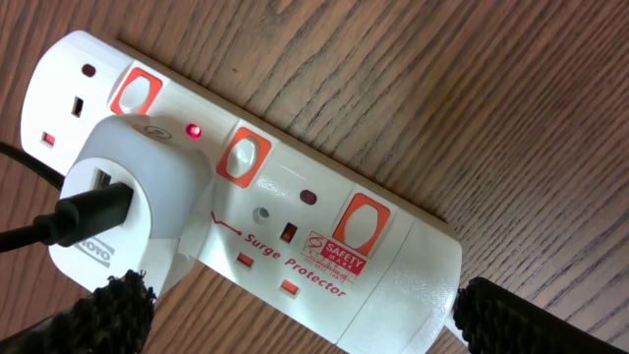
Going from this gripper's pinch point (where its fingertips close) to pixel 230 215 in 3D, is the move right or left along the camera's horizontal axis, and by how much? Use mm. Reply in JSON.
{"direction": "left", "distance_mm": 34}

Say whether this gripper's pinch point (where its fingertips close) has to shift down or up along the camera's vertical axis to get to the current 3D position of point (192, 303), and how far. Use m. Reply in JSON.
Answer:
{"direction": "down", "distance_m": 0.038}

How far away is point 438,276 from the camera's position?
121 millimetres

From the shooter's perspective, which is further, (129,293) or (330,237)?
(330,237)

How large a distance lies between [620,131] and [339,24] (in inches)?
4.55

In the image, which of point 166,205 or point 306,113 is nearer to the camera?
point 166,205

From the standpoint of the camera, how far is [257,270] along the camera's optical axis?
0.445ft

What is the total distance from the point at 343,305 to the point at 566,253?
0.314 feet

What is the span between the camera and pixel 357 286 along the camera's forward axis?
126 millimetres

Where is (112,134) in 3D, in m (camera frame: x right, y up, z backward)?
(-0.065, 0.014, -0.104)

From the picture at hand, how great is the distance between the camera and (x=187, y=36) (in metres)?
0.148

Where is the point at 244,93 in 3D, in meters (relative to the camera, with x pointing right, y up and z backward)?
(-0.031, 0.038, -0.148)

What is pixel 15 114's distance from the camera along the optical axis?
0.181 m

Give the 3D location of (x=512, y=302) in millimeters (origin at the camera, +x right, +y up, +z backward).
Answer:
(48, -30, -75)

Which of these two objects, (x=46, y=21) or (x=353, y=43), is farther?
(x=46, y=21)

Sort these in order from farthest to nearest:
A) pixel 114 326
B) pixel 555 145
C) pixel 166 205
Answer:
1. pixel 555 145
2. pixel 166 205
3. pixel 114 326

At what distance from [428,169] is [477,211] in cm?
2.7

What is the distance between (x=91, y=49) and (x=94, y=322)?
0.119 metres

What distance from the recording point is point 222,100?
14.4 cm

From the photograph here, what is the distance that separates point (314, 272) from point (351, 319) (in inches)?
0.96

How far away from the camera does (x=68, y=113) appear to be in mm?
142

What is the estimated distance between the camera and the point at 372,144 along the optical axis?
140 millimetres

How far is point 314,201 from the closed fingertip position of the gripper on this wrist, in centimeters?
4.0

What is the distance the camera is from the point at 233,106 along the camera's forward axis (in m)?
0.144

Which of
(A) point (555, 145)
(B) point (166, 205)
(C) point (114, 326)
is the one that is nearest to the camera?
(C) point (114, 326)

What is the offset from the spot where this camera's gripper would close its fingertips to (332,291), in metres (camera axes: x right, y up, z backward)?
(0.009, -0.012, -0.034)
